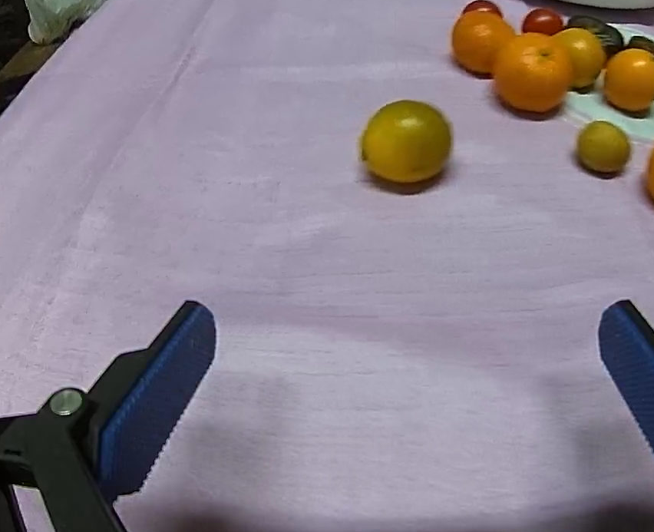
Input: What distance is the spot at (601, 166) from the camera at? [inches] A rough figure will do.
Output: 8 in, roughly.
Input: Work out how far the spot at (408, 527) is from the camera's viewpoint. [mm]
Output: About 120 mm from the camera.
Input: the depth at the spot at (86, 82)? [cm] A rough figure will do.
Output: 29 cm or so.
